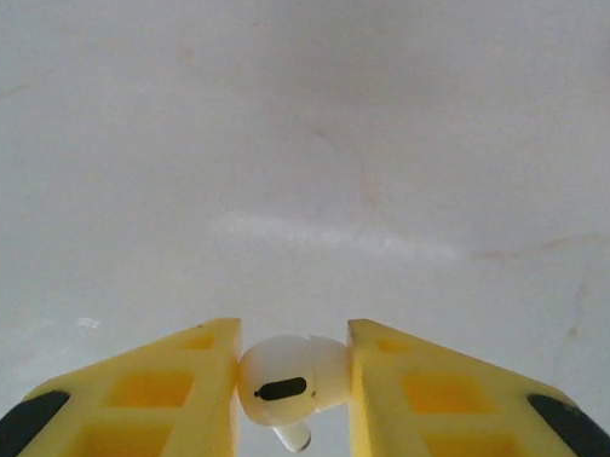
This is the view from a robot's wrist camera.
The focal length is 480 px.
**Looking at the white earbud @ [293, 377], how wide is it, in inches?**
That'd be about 0.7 in.

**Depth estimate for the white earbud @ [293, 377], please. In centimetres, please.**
The camera is 8.1 cm from the white earbud @ [293, 377].

